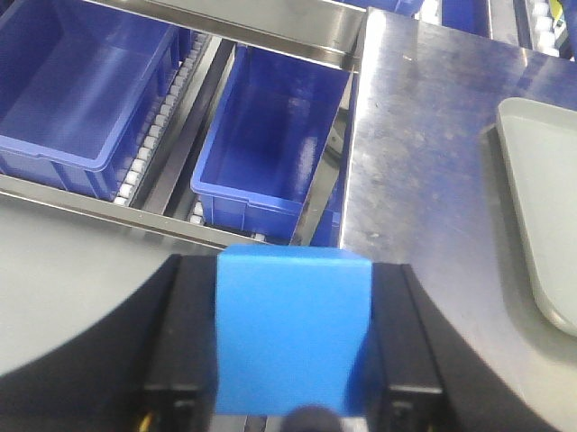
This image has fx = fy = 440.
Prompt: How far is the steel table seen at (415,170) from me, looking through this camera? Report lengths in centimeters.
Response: About 36.8 centimetres.

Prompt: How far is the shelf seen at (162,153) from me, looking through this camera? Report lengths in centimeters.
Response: About 106.3 centimetres.

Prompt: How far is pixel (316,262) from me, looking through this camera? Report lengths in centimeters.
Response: About 9.8 centimetres.

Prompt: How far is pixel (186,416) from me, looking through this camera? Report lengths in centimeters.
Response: About 7.3 centimetres.

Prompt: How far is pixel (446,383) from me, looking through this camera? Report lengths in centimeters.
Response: About 7.3 centimetres.

